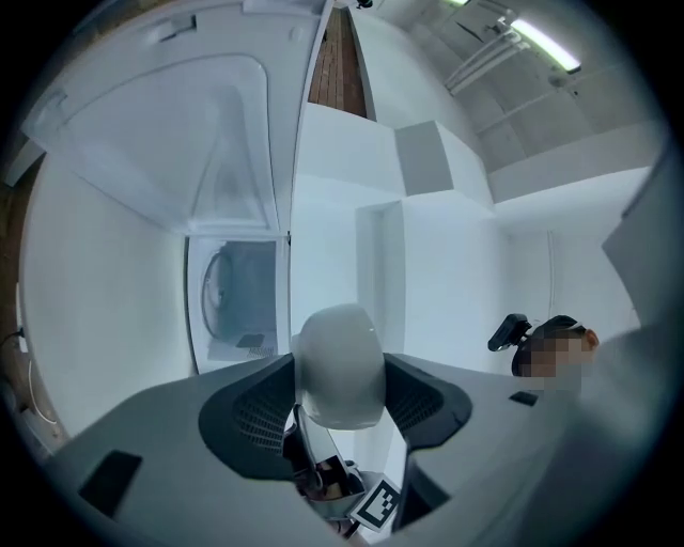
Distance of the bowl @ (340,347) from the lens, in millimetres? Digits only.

95

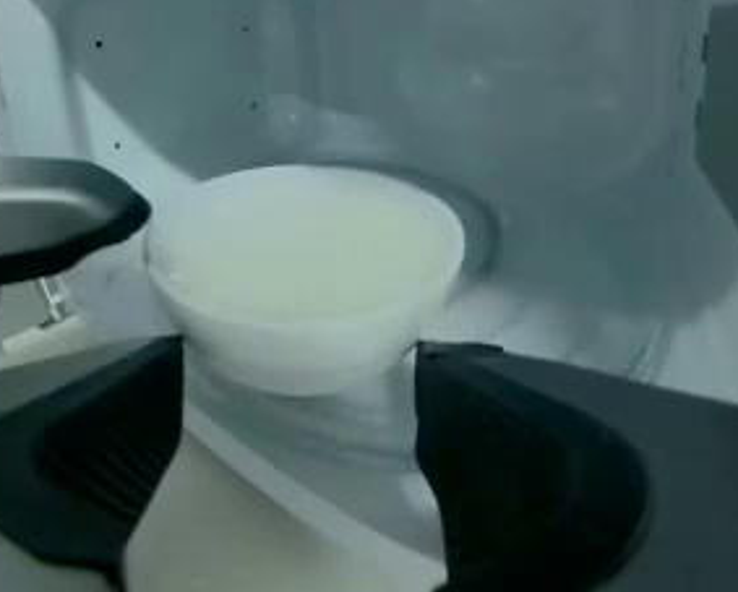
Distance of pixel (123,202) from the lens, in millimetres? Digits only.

73

